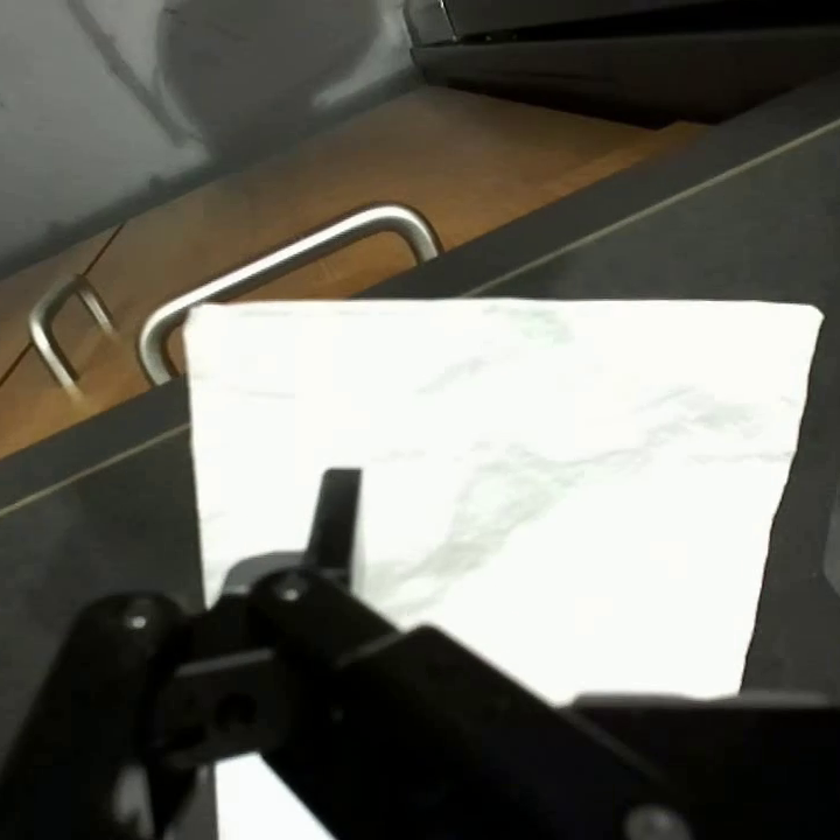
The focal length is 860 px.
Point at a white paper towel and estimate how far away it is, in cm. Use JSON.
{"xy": [566, 433], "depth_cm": 20.2}
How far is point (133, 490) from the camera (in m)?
0.19
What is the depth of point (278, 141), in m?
0.97
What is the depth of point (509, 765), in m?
0.08
